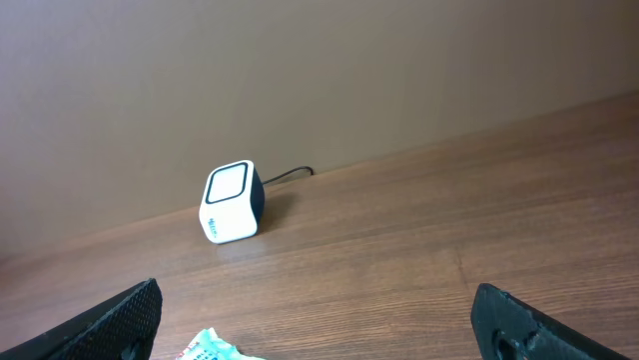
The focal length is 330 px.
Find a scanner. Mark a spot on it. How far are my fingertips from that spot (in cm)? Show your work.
Where the fingertips would meet: pixel (315, 297), depth ≈ 9.5 cm
Scanner: pixel (232, 203), depth ≈ 49.9 cm
Ahead = object depth − fingertip depth = 49.9 − 9.5 = 40.4 cm
Right of the fingertips ≈ -13.0 cm
Down from the fingertips ≈ 0.3 cm
Distance = √(ahead² + right² + down²) = √(40.4² + (-13.0)² + 0.3²) = 42.4 cm
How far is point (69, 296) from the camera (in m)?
0.536
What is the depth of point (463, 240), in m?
0.358
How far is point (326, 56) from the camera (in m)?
0.544
